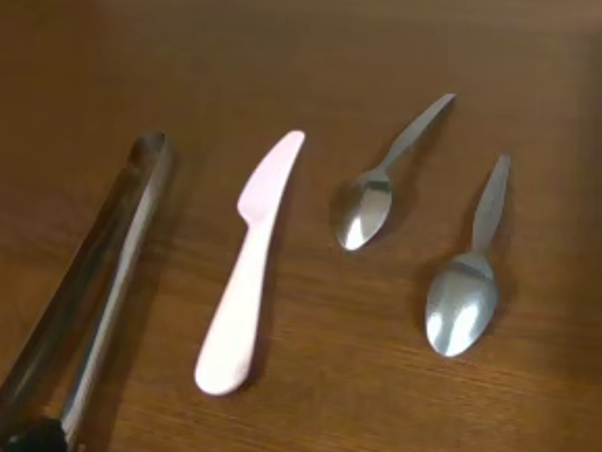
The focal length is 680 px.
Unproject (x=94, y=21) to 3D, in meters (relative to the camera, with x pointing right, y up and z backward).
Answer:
(-0.158, 0.159, -0.547)

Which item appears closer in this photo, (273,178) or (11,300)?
(11,300)

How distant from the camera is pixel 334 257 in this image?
1.041 ft

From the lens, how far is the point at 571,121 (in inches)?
14.23

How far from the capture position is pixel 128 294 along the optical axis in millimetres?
322

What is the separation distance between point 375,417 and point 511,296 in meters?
0.080

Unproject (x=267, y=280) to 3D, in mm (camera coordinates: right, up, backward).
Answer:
(-14, -24, -313)

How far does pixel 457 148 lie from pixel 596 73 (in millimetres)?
112

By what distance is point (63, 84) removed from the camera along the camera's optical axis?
0.480 metres

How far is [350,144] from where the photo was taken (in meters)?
0.378

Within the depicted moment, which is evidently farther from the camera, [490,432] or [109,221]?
[109,221]

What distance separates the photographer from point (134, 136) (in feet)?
1.374

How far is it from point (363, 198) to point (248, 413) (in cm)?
11.5

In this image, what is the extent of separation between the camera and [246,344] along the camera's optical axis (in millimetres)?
283

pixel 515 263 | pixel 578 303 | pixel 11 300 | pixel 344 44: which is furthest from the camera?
pixel 344 44

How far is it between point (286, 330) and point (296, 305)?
14 millimetres

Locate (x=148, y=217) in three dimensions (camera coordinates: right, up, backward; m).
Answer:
(-0.074, 0.004, -0.352)

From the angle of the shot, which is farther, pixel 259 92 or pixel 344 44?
pixel 344 44

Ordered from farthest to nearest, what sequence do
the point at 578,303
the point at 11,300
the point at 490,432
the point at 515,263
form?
the point at 11,300 > the point at 515,263 > the point at 578,303 > the point at 490,432

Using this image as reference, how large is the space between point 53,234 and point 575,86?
303mm

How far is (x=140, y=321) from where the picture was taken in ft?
1.015

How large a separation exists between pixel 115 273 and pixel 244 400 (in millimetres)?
94

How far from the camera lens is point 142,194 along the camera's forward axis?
0.355 metres
